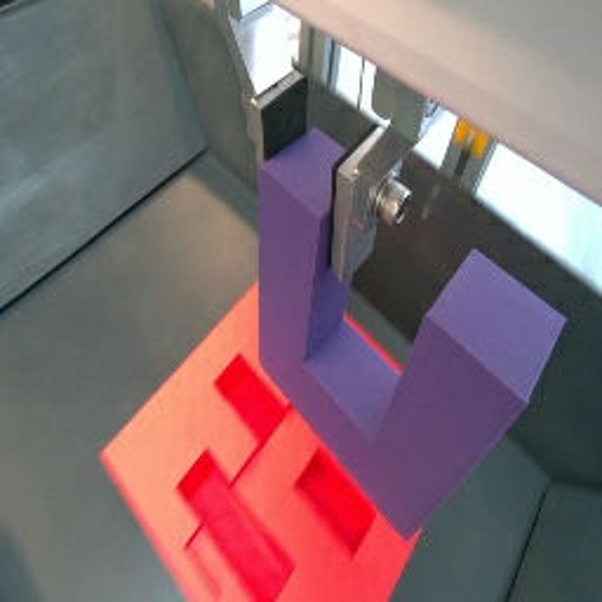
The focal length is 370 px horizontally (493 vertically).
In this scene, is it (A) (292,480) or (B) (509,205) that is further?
(B) (509,205)

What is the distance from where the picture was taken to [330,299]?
0.163 m

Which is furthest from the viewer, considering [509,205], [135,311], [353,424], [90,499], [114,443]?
[135,311]

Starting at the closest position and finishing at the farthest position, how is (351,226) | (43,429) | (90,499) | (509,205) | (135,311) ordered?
(351,226) < (90,499) < (43,429) < (509,205) < (135,311)

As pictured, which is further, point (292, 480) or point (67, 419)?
point (67, 419)

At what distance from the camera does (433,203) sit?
36.0cm

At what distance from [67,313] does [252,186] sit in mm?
260

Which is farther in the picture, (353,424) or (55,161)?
(55,161)

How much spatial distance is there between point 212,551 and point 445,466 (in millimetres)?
227

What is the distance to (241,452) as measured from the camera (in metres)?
0.315

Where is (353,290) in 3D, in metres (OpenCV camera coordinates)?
(0.074, -0.009, 0.454)

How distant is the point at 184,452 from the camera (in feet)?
1.028

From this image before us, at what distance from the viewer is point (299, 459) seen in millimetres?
325

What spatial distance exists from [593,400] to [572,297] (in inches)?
2.99

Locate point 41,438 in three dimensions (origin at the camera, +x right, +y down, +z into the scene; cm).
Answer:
(-25.4, 10.4, 36.4)

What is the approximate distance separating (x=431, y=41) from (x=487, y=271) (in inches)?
2.76

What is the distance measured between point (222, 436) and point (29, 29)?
43.1 cm

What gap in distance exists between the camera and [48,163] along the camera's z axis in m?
0.441

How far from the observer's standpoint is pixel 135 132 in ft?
1.626

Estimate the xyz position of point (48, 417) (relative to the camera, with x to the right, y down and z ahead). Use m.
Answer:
(-0.253, 0.090, 0.373)

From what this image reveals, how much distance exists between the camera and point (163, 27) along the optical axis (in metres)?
0.516

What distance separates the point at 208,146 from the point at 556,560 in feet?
1.801

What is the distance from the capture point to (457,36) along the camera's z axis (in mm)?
63
